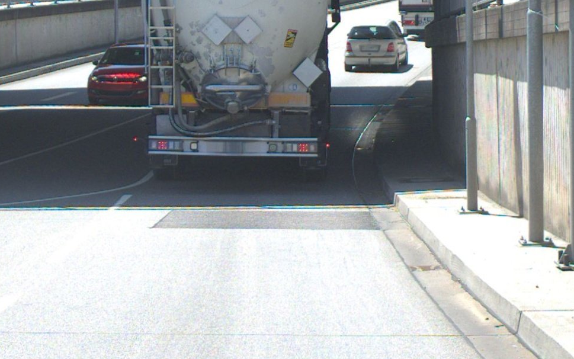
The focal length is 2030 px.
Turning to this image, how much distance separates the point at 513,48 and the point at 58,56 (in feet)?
146

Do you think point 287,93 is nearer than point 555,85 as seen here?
No

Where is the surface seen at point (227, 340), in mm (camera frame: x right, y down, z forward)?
(-383, 1020, 12986)

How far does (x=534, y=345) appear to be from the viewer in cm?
1269

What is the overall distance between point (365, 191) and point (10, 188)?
193 inches

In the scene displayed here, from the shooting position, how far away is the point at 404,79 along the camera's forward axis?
58.0m

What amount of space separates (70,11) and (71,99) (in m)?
16.5

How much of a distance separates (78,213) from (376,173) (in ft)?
27.2

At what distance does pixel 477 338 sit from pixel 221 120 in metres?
14.3

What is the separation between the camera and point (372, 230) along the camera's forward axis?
21.8 meters

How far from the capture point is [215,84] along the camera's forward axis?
87.9 feet

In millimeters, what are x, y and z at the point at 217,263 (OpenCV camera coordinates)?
(-622, 748, 18108)

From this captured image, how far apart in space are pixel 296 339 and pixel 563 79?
6459 millimetres

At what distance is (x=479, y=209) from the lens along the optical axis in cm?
2213

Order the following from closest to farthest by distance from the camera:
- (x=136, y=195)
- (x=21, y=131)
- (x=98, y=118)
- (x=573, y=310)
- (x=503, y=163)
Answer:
(x=573, y=310) → (x=503, y=163) → (x=136, y=195) → (x=21, y=131) → (x=98, y=118)

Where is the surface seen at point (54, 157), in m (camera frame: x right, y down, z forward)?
(-3.97, -0.37, 34.65)

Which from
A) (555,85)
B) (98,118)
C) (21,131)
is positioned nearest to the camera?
(555,85)

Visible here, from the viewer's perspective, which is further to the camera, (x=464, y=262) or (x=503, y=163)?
(x=503, y=163)

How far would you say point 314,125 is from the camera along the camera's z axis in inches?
1051

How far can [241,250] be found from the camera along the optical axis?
63.6ft

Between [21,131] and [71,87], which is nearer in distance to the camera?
[21,131]

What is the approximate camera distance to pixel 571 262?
53.9ft

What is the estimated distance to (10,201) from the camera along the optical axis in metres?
25.8
